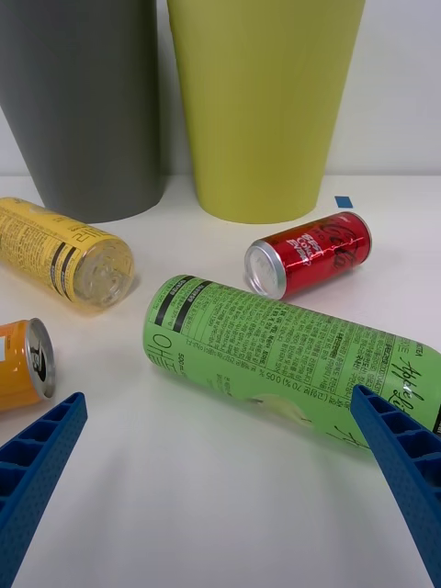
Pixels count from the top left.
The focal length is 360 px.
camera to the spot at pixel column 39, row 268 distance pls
0.286 m
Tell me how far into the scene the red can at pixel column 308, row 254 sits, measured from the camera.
0.287 m
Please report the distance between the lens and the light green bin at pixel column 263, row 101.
0.332 m
